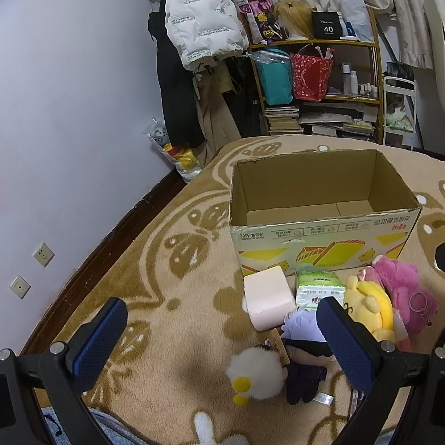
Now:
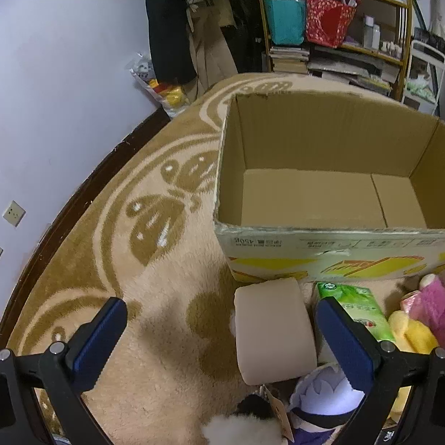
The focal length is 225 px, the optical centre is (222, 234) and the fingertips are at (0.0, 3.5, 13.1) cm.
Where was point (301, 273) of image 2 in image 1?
[283, 263]
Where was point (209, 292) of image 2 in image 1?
[227, 287]
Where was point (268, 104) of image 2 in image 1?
[257, 167]
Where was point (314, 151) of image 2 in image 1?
[291, 193]
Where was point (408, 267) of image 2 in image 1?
[359, 253]
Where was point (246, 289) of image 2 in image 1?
[250, 276]
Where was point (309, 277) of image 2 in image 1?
[290, 268]
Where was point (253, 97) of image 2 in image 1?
[248, 163]
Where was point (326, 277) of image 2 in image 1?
[302, 267]
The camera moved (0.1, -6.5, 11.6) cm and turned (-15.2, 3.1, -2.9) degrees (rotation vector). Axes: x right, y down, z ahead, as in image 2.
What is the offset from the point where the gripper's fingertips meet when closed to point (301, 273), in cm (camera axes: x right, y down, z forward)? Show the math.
Match in image 1: (283, 263)
Lens distortion: small
Without the rotation = (283, 263) rotated by (15.2, -3.1, 2.9) degrees = (270, 206)
Disparity in y = 206 − 273 = -67 px
Pixels from centre = 206 − 234 = -28 px
Depth = (focal length × move down − pixels from centre × move ahead) ÷ disparity = (225 × (-6.5) − (-28) × 11.6) ÷ (-67) = (-1462.5 − (-324.8)) ÷ (-67) = -1137.7 ÷ (-67) = 17.0 cm
Right of the camera ≈ 6.3 cm
Down from the camera ≈ 3.1 cm
From the fingertips = (right, down, depth) − fingertips = (6.3, 3.1, 17.0) − (0.0, 3.5, 13.1) = (6.3, -0.4, 3.9) cm
Would the fingertips close on that exact spot? no
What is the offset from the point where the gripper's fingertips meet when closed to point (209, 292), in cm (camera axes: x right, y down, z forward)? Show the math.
Match in image 1: (227, 287)
Lens distortion: small
Without the rotation = (227, 287) rotated by (15.2, -3.1, 2.9) degrees = (214, 226)
Disparity in y = 226 − 292 = -66 px
Pixels from centre = 226 − 234 = -8 px
Depth = (focal length × move down − pixels from centre × move ahead) ÷ disparity = (225 × (-6.5) − (-8) × 11.6) ÷ (-66) = (-1462.5 − (-92.8)) ÷ (-66) = -1369.7 ÷ (-66) = 20.8 cm
Right of the camera ≈ -1.3 cm
Down from the camera ≈ 5.5 cm
From the fingertips = (right, down, depth) − fingertips = (-1.3, 5.5, 20.8) − (0.0, 3.5, 13.1) = (-1.3, 2.0, 7.7) cm
Would the fingertips close on that exact spot? no
